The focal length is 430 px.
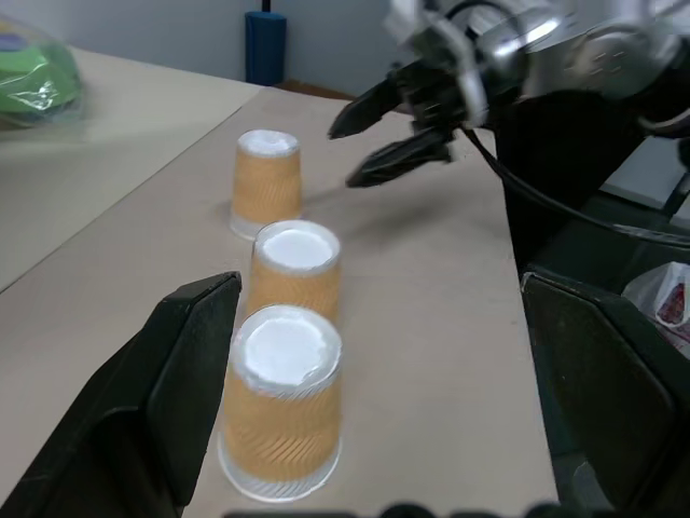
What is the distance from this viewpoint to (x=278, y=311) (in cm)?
20.9

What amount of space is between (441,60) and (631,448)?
0.281m

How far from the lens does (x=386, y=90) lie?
34.9 centimetres

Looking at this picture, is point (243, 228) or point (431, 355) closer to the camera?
point (431, 355)

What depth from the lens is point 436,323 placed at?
32.6cm

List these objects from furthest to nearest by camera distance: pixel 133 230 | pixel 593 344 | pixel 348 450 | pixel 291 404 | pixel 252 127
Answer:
pixel 252 127 → pixel 133 230 → pixel 348 450 → pixel 291 404 → pixel 593 344

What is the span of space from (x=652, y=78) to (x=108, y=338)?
0.426 m

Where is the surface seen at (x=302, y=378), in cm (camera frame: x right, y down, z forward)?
(-1.8, 5.0, 18.1)

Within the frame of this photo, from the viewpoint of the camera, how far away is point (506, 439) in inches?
10.02

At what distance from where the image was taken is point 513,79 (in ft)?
0.985

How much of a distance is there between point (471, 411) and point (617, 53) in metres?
0.267

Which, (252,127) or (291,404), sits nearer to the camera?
(291,404)

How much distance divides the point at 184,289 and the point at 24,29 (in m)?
0.651

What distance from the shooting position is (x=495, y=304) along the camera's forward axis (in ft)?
1.156

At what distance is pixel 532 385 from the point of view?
0.288 metres

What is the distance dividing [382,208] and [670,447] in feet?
1.297

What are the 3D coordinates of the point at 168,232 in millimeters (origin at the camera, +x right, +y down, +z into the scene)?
(-155, -24, 376)

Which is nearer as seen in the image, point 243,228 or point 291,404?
point 291,404

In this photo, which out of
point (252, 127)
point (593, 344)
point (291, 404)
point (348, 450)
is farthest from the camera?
point (252, 127)

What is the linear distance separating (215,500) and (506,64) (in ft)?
1.058

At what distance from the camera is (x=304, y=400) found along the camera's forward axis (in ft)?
0.599

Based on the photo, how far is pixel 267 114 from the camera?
2.042 feet

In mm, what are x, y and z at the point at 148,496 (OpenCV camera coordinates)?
(-30, 36, 64)
